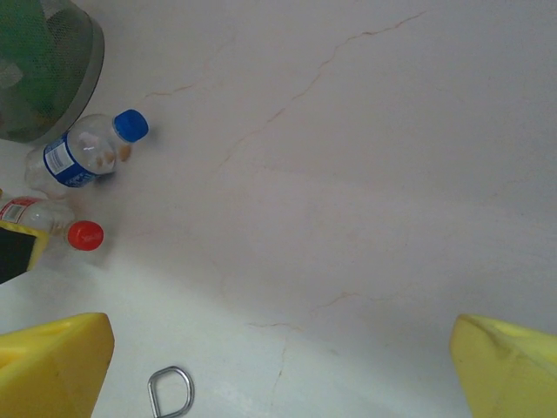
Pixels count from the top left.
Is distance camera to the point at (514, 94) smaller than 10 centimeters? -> no
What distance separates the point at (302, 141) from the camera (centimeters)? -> around 28.7 centimeters
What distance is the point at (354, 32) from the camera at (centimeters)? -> around 28.7 centimeters
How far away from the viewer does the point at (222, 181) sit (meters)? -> around 0.318 meters
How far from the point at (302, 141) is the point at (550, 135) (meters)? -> around 0.166 meters
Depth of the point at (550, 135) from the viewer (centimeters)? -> around 20.6 centimeters
